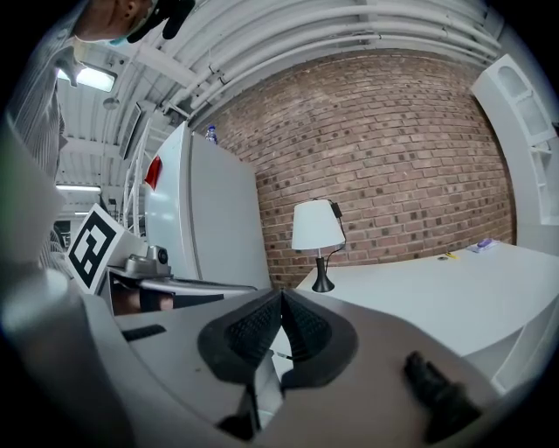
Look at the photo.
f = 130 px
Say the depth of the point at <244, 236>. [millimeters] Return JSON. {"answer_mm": 713}
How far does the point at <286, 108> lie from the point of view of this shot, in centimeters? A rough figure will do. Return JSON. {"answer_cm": 87}
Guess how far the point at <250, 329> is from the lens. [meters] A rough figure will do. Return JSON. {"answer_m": 0.06}
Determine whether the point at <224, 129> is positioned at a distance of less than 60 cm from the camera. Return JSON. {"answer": false}
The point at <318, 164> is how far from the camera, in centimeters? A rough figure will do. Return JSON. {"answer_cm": 80}
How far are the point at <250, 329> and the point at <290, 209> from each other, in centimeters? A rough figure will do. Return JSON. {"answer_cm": 83}
